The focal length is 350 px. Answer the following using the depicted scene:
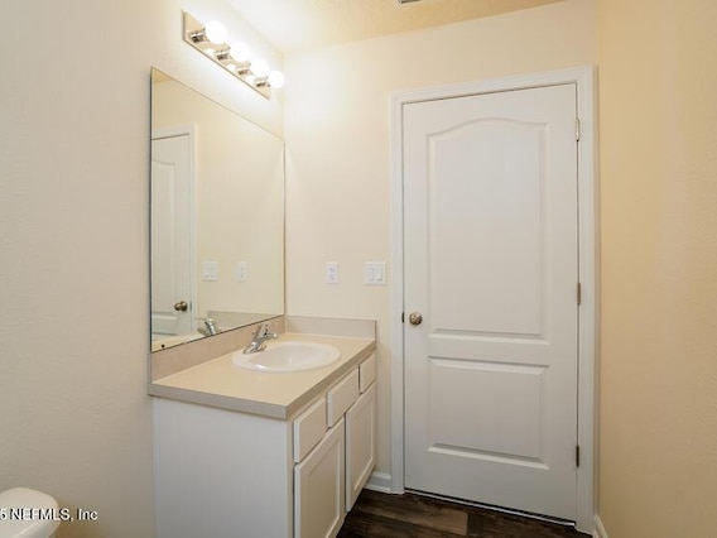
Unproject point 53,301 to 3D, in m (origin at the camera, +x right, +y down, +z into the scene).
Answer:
(-0.85, 0.09, 1.00)

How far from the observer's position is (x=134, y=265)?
1232mm

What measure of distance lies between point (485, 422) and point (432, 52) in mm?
1911

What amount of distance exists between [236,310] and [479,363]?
124 centimetres

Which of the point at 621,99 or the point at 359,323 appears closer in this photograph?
the point at 621,99

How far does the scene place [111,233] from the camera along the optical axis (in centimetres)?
115

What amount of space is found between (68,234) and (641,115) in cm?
182

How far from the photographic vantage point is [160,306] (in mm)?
1329

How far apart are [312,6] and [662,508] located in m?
2.32

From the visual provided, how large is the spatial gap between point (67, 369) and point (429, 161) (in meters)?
1.69

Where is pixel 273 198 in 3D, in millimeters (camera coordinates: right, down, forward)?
(-482, -398, 2014)

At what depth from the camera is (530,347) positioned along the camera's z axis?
169cm

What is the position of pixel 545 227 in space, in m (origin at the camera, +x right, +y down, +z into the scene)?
(0.89, -0.19, 1.66)

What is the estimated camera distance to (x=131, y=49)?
47.9 inches

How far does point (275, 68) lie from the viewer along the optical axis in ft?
6.68

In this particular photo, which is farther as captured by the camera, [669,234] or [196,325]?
[196,325]

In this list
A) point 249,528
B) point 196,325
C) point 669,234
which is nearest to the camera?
point 669,234

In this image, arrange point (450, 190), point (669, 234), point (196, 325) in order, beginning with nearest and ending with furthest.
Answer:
point (669, 234) < point (196, 325) < point (450, 190)

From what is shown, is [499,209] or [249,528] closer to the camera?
[249,528]

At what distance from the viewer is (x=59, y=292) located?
1.02 m

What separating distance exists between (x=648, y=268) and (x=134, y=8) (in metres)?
1.91

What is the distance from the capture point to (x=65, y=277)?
1.03 meters

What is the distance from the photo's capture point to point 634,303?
123 centimetres
